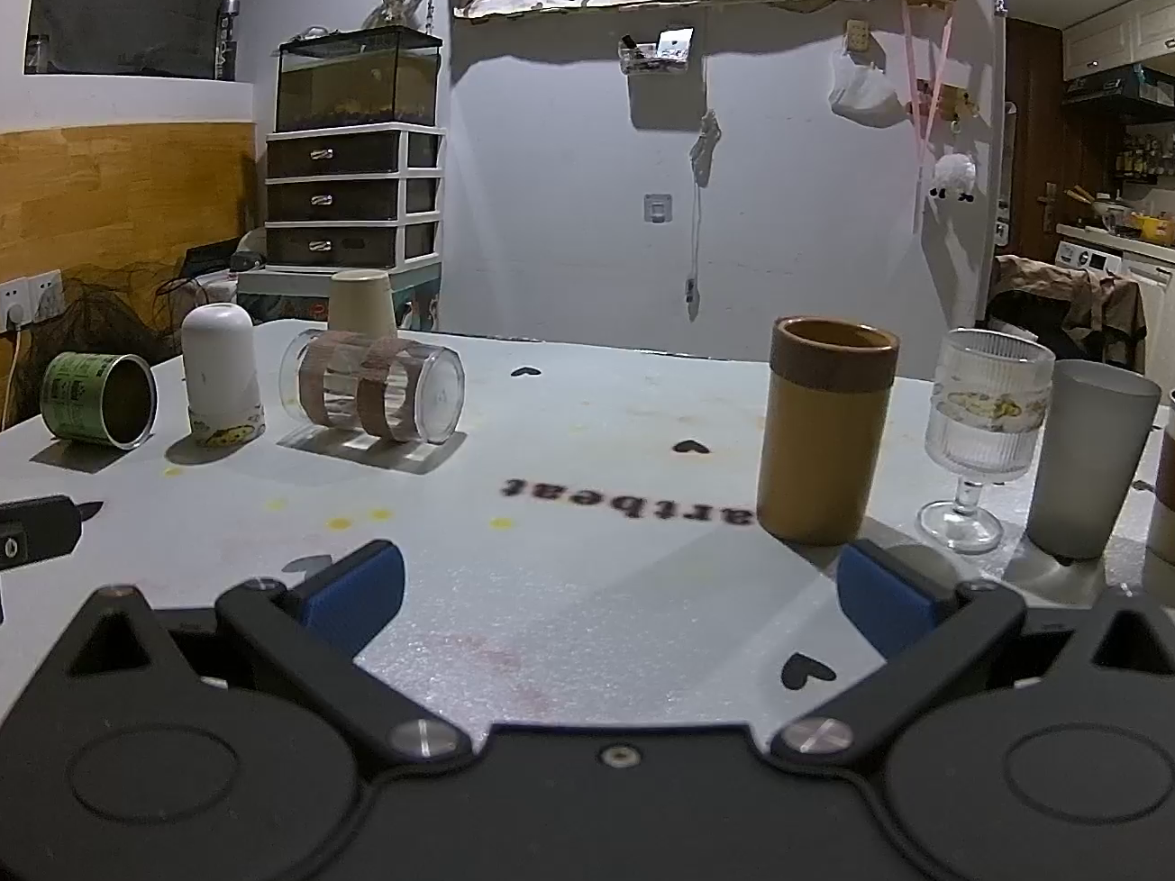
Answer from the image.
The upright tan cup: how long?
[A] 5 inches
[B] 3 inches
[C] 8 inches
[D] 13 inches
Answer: [A]
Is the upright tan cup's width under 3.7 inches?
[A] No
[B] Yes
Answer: [B]
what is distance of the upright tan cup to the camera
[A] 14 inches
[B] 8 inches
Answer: [A]
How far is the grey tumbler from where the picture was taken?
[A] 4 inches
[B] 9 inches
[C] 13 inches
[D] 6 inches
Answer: [C]
